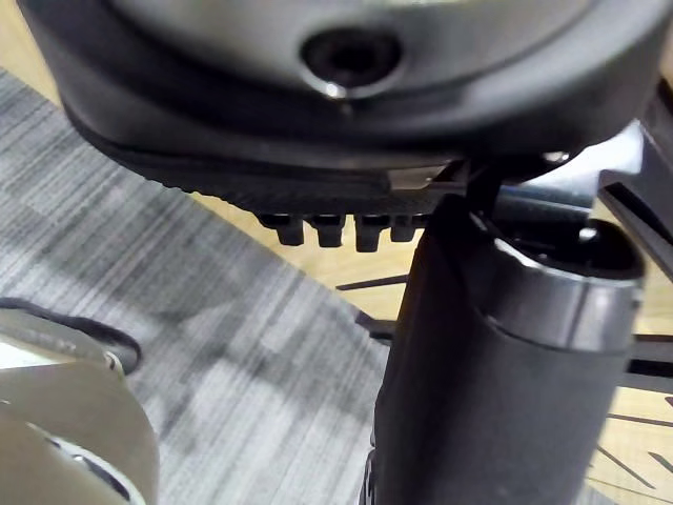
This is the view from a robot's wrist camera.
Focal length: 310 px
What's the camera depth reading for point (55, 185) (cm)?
Around 48.8 cm.
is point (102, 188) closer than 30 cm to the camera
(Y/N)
N
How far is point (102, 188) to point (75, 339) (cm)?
About 24.3 cm apart.
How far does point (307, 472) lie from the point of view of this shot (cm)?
Approximately 66.0 cm.
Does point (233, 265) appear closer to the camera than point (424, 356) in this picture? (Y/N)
N
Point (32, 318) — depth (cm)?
Roughly 46.1 cm.
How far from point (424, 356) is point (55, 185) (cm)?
I get 65.8 cm.
